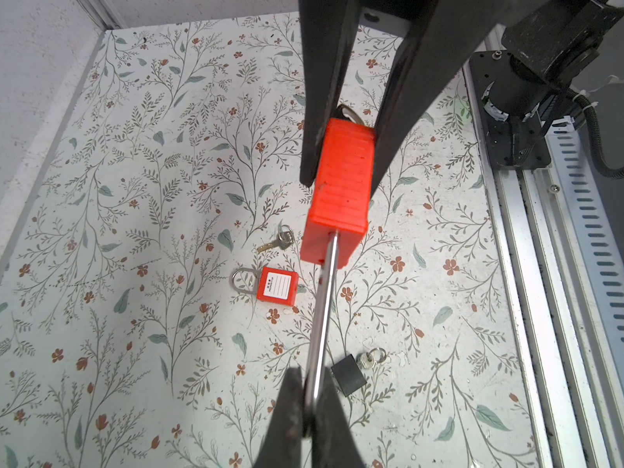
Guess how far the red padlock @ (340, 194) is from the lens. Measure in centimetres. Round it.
9
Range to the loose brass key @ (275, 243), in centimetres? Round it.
36
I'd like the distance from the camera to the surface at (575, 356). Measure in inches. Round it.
11
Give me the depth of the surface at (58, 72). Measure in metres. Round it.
0.51
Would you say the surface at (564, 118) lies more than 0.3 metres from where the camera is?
yes
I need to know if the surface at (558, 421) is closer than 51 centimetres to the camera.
yes
